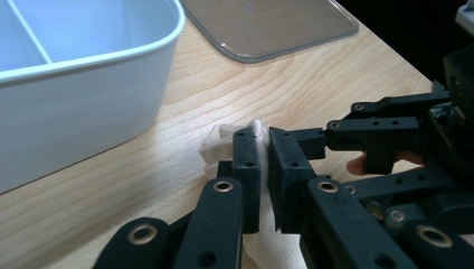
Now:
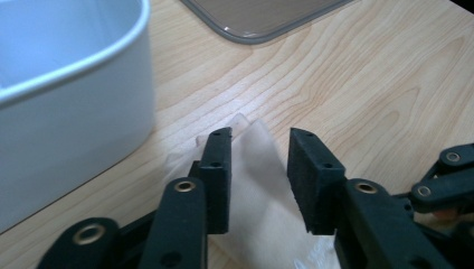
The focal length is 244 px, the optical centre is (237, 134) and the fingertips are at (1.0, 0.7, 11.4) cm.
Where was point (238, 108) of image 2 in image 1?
[229, 113]
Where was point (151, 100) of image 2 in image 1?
[162, 94]
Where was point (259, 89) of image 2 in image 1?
[248, 101]
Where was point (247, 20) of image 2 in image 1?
[242, 42]
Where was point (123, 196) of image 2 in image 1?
[123, 174]
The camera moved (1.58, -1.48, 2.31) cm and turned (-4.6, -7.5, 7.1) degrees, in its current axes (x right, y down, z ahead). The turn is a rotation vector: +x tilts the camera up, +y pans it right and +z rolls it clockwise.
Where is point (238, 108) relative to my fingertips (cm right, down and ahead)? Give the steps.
Match in image 1: (229, 113)
Lens distortion: small
With the camera's turn undone = (229, 113) rotated by (4.6, 7.5, -7.1) degrees = (257, 92)
Shift in x = 257 - 238 = 19 px
Pixels from centre = 257 - 237 = 20 px
Depth = (focal length · move right - pixels from centre · move ahead) / shift = (244 · 1.58 - 20 · 2.31) / 19 = (385.52 - 46.2) / 19 = 339.32 / 19 = 17.9 cm
Right of the camera = (x - centre x) · depth / focal length = (238 - 237) · 17.9 / 244 = 0.1 cm
Down from the camera = (y - centre y) · depth / focal length = (108 - 134) · 17.9 / 244 = -1.9 cm
From the fingertips = (right, down, depth) - fingertips = (0.1, -1.9, 17.9) - (1.0, 0.7, 11.4) = (-0.9, -2.6, 6.5) cm
Would the fingertips close on that exact spot? no
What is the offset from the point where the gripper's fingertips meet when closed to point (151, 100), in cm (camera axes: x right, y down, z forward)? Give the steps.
Match in image 1: (162, 94)
Lens distortion: small
With the camera's turn undone = (162, 94) rotated by (4.6, 7.5, -7.1) degrees = (189, 83)
Shift in x = 189 - 151 = 38 px
Pixels from centre = 189 - 237 = -48 px
Depth = (focal length · move right - pixels from centre · move ahead) / shift = (244 · 1.58 - (-48) · 2.31) / 38 = (385.52 - (-110.88)) / 38 = 496.4 / 38 = 13.1 cm
Right of the camera = (x - centre x) · depth / focal length = (151 - 237) · 13.1 / 244 = -4.6 cm
Down from the camera = (y - centre y) · depth / focal length = (100 - 134) · 13.1 / 244 = -1.8 cm
From the fingertips = (right, down, depth) - fingertips = (-4.6, -1.8, 13.1) - (1.0, 0.7, 11.4) = (-5.6, -2.5, 1.7) cm
Would the fingertips close on that exact spot? no
